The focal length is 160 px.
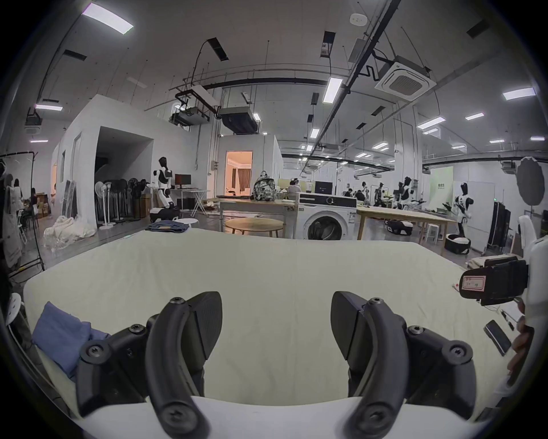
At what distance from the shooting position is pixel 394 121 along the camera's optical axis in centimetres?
492.3

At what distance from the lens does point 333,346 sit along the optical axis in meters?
0.264

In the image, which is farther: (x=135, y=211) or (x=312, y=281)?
(x=135, y=211)

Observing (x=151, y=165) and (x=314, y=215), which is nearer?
(x=314, y=215)

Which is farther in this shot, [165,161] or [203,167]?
[203,167]

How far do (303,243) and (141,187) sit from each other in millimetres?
4456

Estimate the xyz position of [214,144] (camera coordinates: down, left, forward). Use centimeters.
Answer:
(-298.8, 236.6, 575.3)

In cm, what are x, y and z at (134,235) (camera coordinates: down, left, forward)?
(9.0, 83.8, 73.6)

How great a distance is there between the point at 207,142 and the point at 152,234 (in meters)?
5.822

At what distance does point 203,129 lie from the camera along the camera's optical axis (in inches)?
208.98

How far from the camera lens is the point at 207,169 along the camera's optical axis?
5574mm

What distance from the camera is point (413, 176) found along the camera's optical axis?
4.753 m

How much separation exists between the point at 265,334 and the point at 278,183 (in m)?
7.742

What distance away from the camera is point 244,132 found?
19.083 ft

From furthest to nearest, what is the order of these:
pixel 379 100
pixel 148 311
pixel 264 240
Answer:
pixel 379 100 → pixel 264 240 → pixel 148 311

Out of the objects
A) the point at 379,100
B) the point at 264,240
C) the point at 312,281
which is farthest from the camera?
the point at 379,100

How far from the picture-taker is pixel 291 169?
8.383m

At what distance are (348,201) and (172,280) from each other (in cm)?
149.1

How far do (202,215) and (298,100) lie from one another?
650.5 cm

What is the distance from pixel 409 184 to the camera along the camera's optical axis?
326.0 centimetres

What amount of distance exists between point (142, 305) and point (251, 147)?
6584 mm

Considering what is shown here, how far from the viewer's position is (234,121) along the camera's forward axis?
482.5 centimetres

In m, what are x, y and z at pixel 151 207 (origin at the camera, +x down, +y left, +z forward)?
(-0.368, 3.637, 3.950)
